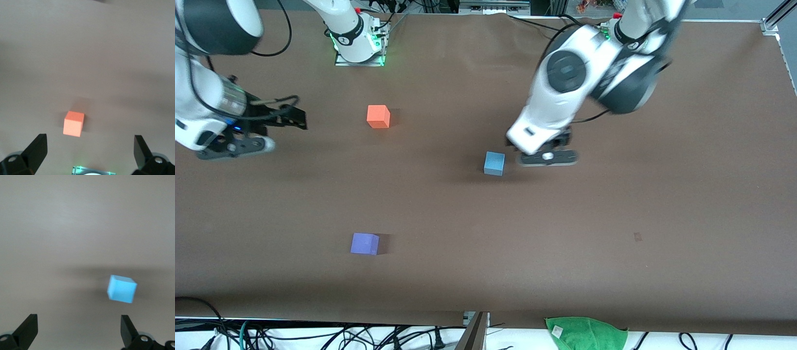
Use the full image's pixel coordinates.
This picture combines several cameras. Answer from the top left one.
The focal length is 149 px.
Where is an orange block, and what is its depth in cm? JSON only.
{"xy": [73, 123], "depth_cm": 51.2}
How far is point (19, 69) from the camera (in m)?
0.516
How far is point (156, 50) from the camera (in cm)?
48.0
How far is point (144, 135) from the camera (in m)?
0.587
